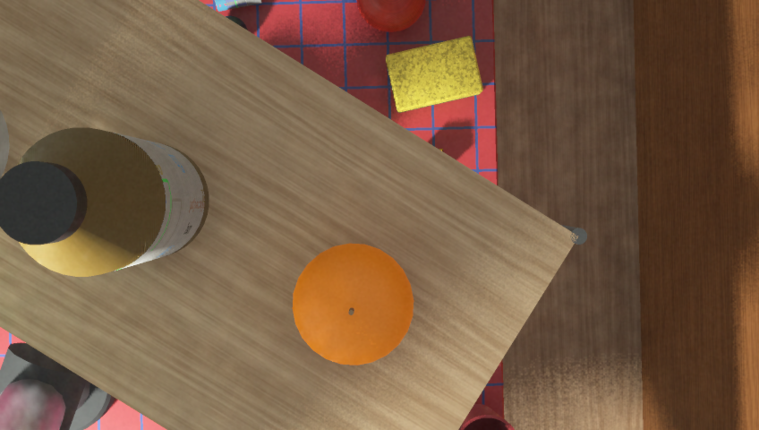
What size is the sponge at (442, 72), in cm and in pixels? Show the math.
Real size ~ 9.6 cm
Endpoints: (391, 84), (477, 64)
Size in the image = sqrt((477 - 391)**2 + (84 - 64)**2) = 88 px
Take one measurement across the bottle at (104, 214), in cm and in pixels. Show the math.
Real size ~ 5.8 cm
Endpoints: (104, 131), (104, 272)
Size in the image = 272 - 131 = 141 px
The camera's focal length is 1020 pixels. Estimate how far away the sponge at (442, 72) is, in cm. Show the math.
Distance = focal length * real size / size in the image = 1020 * 9.6 / 88 = 111.3 cm
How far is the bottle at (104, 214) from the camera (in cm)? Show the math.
Distance = focal length * real size / size in the image = 1020 * 5.8 / 141 = 42.0 cm
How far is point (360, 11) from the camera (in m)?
1.110
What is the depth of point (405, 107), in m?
1.118
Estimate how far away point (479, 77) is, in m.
1.118
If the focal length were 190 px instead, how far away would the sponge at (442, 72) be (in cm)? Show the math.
Distance = focal length * real size / size in the image = 190 * 9.6 / 88 = 20.7 cm
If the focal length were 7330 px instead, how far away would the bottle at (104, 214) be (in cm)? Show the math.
Distance = focal length * real size / size in the image = 7330 * 5.8 / 141 = 301.5 cm
